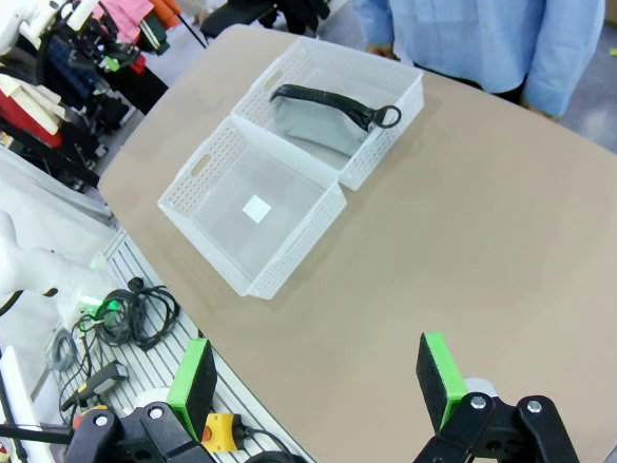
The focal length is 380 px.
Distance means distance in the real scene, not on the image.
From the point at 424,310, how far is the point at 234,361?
11.55 inches

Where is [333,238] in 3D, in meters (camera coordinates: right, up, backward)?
(0.038, -0.011, -0.572)

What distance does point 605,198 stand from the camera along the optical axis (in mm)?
414

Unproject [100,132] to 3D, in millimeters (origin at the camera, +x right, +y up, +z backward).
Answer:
(-1811, 868, -2935)

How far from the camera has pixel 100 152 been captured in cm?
268.9

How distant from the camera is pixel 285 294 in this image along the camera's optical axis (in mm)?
568

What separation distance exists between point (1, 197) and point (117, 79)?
33.75 inches

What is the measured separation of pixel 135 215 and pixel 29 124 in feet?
5.098

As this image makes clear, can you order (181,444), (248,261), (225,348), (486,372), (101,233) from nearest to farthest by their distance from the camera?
(181,444) < (486,372) < (225,348) < (248,261) < (101,233)

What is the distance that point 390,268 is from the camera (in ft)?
1.693

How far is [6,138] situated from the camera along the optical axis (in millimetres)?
1853

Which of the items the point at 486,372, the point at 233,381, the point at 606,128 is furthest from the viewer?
the point at 606,128

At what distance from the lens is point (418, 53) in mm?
665

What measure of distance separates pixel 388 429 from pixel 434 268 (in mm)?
219

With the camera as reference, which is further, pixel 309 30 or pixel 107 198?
pixel 309 30

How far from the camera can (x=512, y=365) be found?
39.8cm

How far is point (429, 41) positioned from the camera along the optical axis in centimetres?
61.2

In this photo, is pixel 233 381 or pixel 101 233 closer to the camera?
pixel 233 381

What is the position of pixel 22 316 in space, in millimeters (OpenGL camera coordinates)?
(-1255, -370, -1322)

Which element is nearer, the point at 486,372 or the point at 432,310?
the point at 486,372

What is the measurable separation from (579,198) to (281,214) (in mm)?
460

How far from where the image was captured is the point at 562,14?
380mm

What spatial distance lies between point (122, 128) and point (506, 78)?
3065 mm
